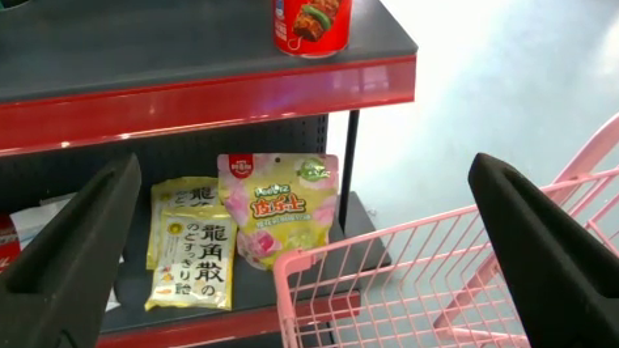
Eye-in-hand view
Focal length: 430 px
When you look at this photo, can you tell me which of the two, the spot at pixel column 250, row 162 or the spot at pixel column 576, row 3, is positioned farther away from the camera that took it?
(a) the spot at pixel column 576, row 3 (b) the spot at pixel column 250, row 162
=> a
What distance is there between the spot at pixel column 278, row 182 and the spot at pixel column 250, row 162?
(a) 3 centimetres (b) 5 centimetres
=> b
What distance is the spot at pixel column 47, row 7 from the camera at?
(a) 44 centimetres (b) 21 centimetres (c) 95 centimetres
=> a
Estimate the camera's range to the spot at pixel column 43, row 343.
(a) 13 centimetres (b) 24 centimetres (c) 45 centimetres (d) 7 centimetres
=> d
